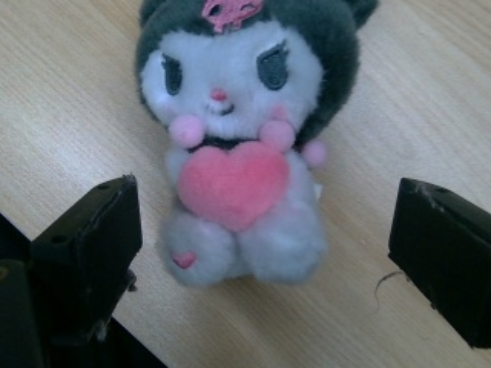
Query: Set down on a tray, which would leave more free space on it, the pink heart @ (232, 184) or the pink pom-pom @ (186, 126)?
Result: the pink pom-pom
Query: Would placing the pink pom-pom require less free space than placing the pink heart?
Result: yes
